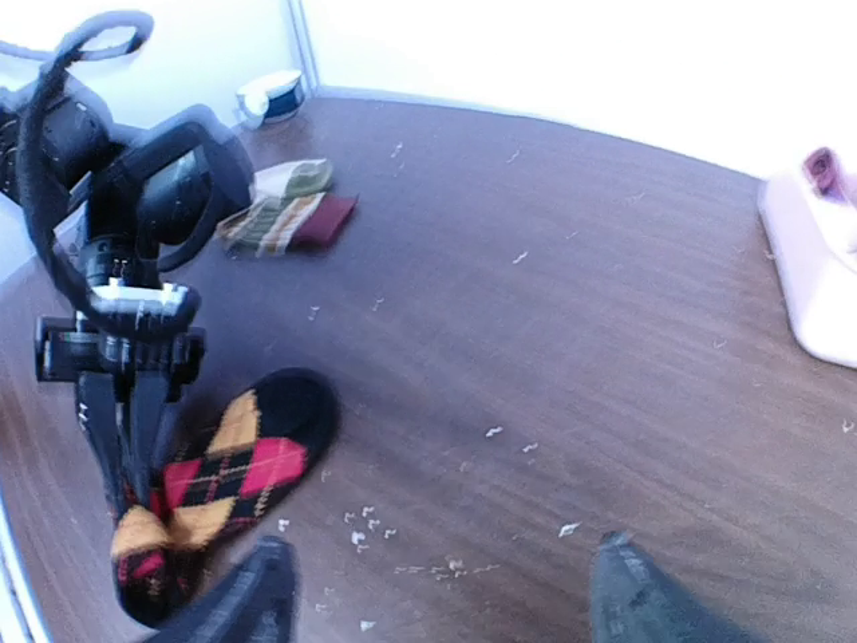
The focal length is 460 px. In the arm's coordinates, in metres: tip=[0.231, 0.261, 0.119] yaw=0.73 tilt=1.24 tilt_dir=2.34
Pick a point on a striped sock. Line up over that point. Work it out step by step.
Striped sock: pixel (285, 223)
Going straight down, the gripper lands at: (474, 627)
Gap right in the image: about -0.155 m
Gap up in the image: about 0.328 m
Image right, in the arm's axes = (cos(yaw), sin(yaw)) = (cos(0.73), sin(0.73)) = (0.745, 0.667)
Image up, in the arm's axes = (-sin(yaw), cos(yaw)) = (-0.667, 0.745)
Move = gap right * image right + gap up * image up = -0.155 * (0.745, 0.667) + 0.328 * (-0.667, 0.745) = (-0.334, 0.141) m
Target = tip + move = (0.231, 0.261) + (-0.334, 0.141) = (-0.103, 0.402) m
Length of the move = sqrt((-0.334)^2 + 0.141^2) = 0.363 m
Already lined up (within 0.02 m)? 0.363 >= 0.02, so no
